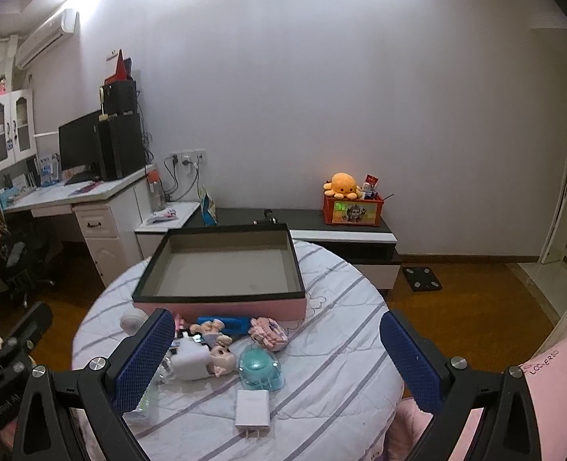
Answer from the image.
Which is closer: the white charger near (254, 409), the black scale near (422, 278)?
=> Going with the white charger.
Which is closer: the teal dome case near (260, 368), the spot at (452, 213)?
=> Going with the teal dome case near (260, 368).
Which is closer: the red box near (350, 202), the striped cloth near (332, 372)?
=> Going with the striped cloth.
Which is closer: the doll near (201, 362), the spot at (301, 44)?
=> Going with the doll near (201, 362).
